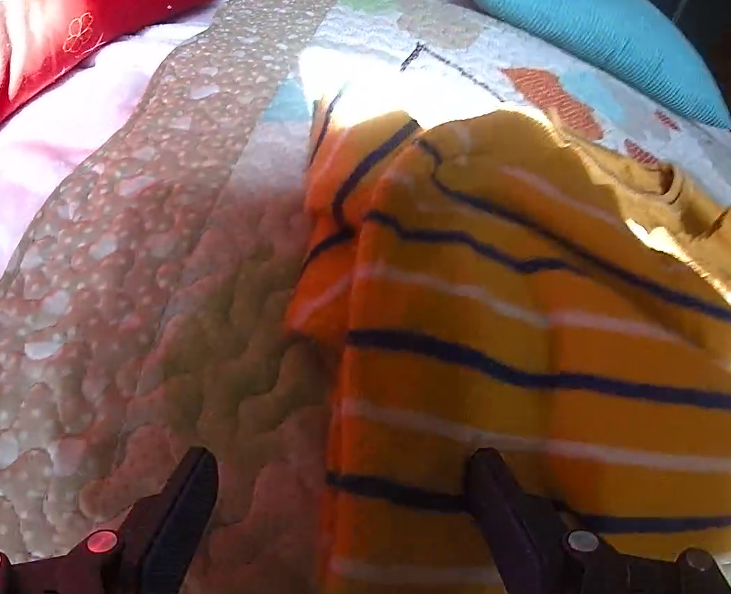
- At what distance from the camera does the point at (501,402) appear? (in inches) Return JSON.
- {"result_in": 5.1}
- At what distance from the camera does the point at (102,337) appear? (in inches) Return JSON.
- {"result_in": 5.4}
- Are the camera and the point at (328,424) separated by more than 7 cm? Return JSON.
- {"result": true}
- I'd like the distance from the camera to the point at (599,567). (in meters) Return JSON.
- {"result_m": 0.060}
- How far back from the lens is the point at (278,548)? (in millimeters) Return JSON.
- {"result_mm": 111}
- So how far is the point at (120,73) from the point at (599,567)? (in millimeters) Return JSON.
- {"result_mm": 367}
